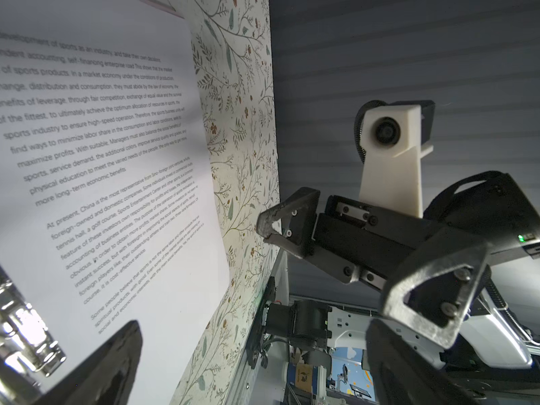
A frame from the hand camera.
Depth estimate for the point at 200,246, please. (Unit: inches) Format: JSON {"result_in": 10.7}
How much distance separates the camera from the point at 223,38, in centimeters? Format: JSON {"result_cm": 31.0}
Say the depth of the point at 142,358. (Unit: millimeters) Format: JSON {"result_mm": 187}
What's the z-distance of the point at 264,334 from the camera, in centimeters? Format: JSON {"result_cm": 52.1}
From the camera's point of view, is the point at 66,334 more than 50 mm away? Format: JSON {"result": true}
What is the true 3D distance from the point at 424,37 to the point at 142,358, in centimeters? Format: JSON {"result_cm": 73.2}
